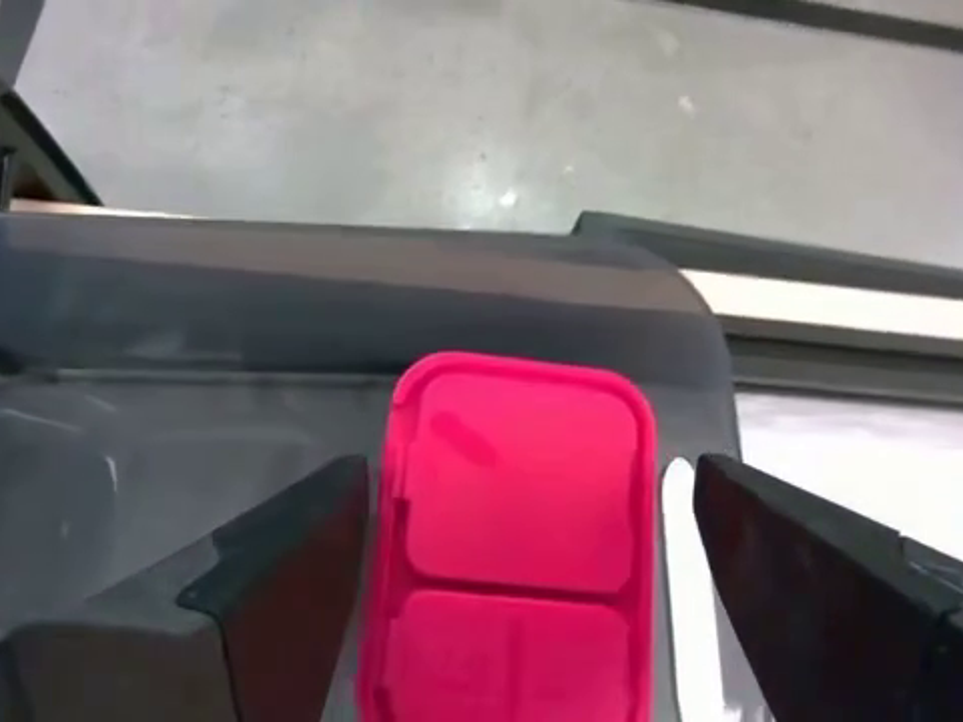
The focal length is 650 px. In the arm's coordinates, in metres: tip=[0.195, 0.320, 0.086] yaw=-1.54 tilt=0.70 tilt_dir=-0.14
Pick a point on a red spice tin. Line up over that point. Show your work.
Red spice tin: pixel (512, 532)
Where the gripper would land: (534, 481)
Offset right in the image ≈ -0.005 m
Offset up in the image ≈ -0.009 m
Image right, in the arm's axes = (cos(yaw), sin(yaw)) = (cos(-1.54), sin(-1.54)) = (0.031, -1.000)
Image up, in the arm's axes = (-sin(yaw), cos(yaw)) = (1.000, 0.031)
Move = offset right · image right + offset up · image up = -0.005 · (0.031, -1.000) + (-0.009) · (1.000, 0.031) = (-0.009, 0.005) m
New position = tip + move = (0.195, 0.320) + (-0.009, 0.005) = (0.186, 0.325) m
Distance to move = √((-0.009)² + 0.005²) = 0.010 m
Lined up to begin with (within 0.02 m)? 0.010 < 0.02, so yes
